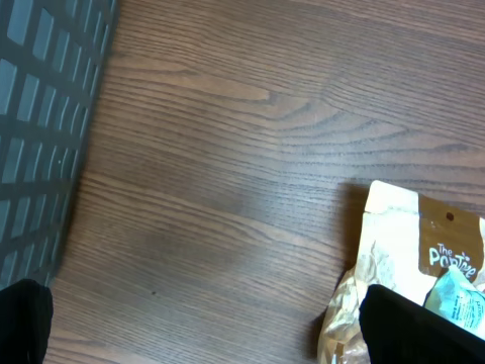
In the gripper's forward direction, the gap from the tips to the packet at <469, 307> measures 102 mm.
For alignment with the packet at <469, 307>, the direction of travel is right.
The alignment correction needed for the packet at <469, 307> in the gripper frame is 195 mm to the right and 113 mm down.
